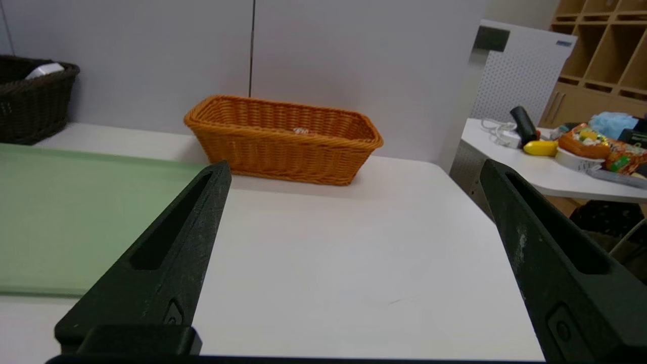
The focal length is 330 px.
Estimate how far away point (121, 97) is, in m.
0.601
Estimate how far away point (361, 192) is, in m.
0.513
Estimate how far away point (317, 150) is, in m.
0.471
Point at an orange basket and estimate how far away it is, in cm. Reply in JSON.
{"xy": [283, 147], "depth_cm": 46.7}
